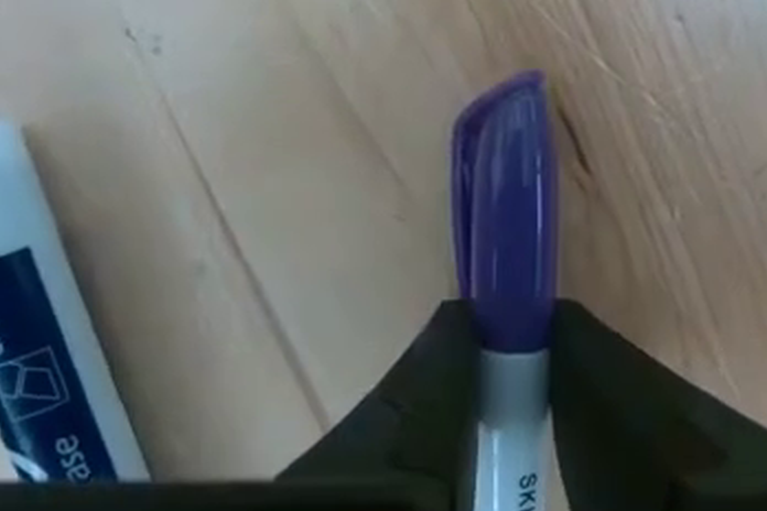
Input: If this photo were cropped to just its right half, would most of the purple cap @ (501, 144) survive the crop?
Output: yes
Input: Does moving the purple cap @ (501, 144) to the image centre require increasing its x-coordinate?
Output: no
